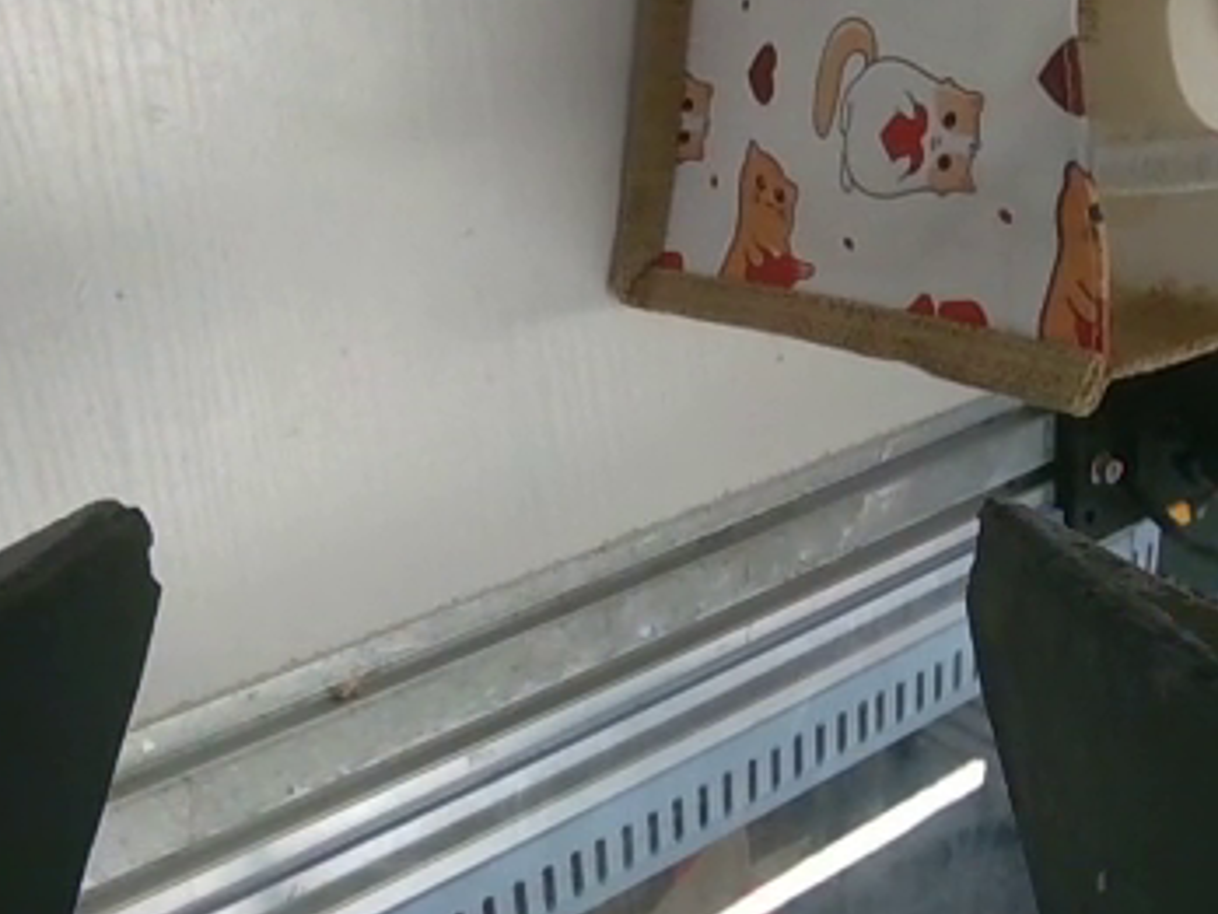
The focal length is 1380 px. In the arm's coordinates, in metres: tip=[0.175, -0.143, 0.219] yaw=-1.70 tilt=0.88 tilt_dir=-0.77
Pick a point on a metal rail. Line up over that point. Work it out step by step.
Metal rail: pixel (491, 723)
Going straight down, the gripper lands at: (53, 279)
Error right in the image ≈ 0.119 m
Error up in the image ≈ -0.147 m
Image right, in the arm's axes = (cos(yaw), sin(yaw)) = (cos(-1.70), sin(-1.70)) = (-0.129, -0.992)
Image up, in the arm's axes = (-sin(yaw), cos(yaw)) = (0.992, -0.129)
Move = error right × image right + error up × image up = 0.119 × (-0.129, -0.992) + (-0.147) × (0.992, -0.129) = (-0.161, -0.099) m
Goal = tip + move = (0.175, -0.143) + (-0.161, -0.099) = (0.014, -0.242) m
Distance to move = √((-0.161)² + (-0.099)²) = 0.189 m
Lined up to begin with (within 0.02 m)? 0.189 ≥ 0.02, so no
